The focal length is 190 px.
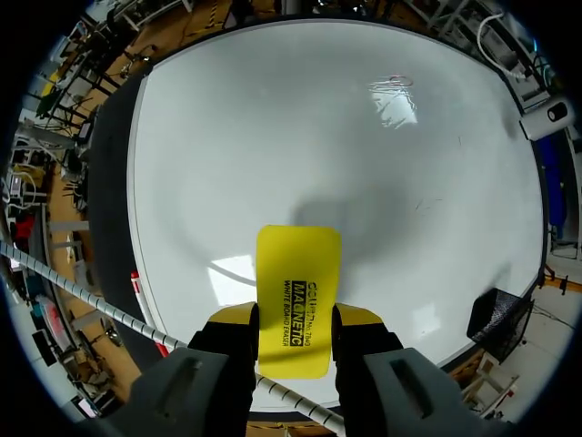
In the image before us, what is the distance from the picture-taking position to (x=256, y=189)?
0.18 meters

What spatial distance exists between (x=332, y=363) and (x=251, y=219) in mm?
188

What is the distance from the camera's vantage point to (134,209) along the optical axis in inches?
7.09

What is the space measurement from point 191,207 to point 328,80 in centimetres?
20.7

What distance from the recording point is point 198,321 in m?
0.18

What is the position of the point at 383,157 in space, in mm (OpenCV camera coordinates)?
(90, -67, 174)

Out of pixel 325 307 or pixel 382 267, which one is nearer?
pixel 325 307

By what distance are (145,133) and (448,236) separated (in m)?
0.41

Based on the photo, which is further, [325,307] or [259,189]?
[259,189]

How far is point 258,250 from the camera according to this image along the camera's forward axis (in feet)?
0.34

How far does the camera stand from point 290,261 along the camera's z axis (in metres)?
0.10

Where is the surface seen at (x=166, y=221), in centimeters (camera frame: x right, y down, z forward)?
(-14.4, -0.1, 17.9)

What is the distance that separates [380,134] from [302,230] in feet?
0.48

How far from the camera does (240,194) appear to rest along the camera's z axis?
0.582 ft

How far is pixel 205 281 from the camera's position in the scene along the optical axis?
180 mm

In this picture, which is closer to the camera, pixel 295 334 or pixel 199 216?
pixel 295 334

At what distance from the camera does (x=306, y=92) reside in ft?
0.57

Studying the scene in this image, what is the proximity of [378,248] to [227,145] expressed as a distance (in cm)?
18.5

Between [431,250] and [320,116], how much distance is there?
0.19 metres

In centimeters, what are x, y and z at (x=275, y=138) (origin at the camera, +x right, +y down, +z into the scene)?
(-1.9, -8.3, 17.6)

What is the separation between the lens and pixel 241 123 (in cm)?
17.6
